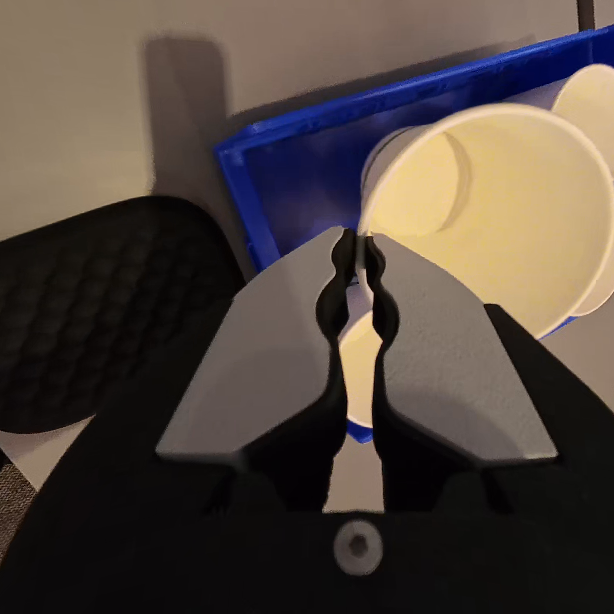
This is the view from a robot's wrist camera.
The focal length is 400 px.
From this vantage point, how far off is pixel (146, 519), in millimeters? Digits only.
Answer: 61
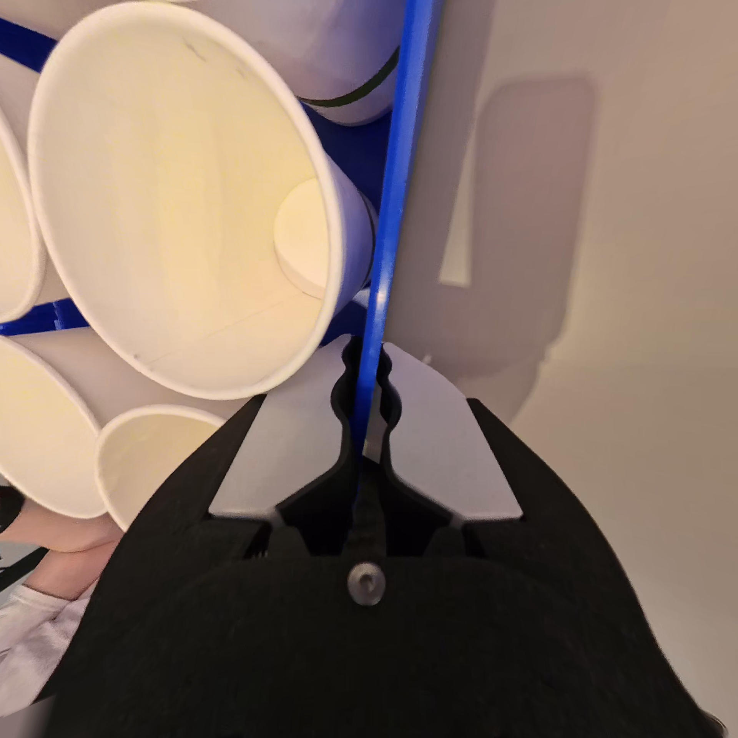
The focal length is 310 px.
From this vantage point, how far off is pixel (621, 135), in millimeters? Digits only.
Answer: 127
